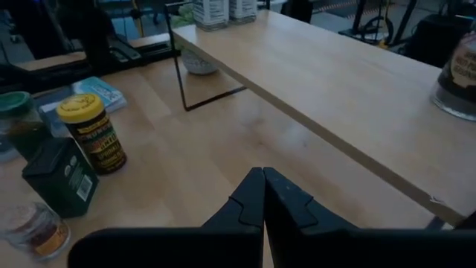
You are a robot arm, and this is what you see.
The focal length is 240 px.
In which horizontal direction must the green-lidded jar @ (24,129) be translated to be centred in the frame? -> right
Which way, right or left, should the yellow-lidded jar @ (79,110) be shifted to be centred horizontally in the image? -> right
